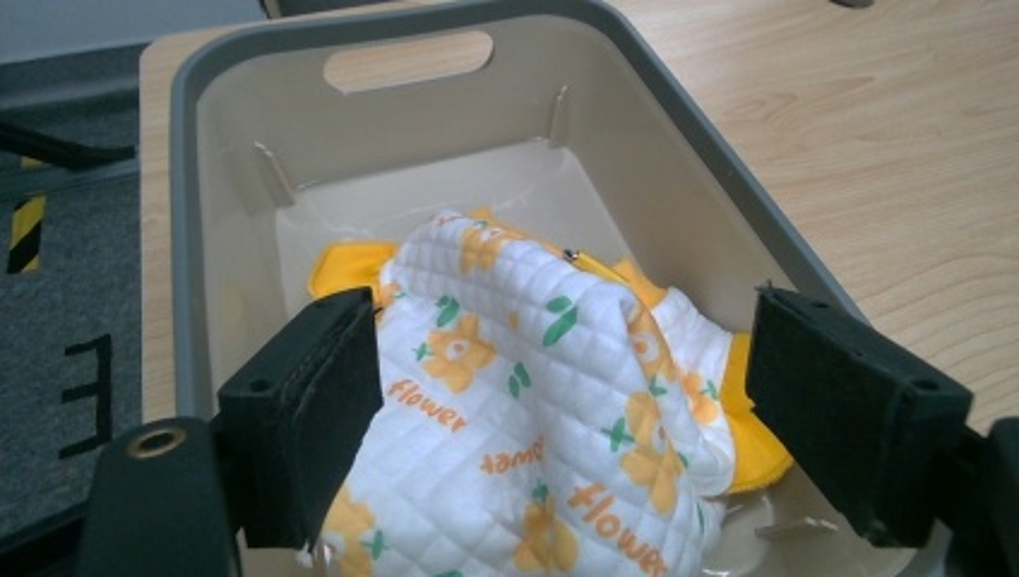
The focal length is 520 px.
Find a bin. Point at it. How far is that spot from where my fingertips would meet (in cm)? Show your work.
Where the fingertips would meet: pixel (554, 323), depth ≈ 11.4 cm
Bin: pixel (556, 133), depth ≈ 30.3 cm
Forward = object depth - fingertip depth = 30.3 - 11.4 = 18.9 cm
Right of the fingertips ≈ 1.7 cm
Down from the fingertips ≈ -9.8 cm
Straight-line distance = √(forward² + right² + down²) = √(18.9² + 1.7² + (-9.8)²) = 21.4 cm
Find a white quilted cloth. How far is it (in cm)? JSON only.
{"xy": [541, 467], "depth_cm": 14.7}
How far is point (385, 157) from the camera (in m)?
0.29
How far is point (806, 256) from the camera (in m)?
0.17
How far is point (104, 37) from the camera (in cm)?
112.2
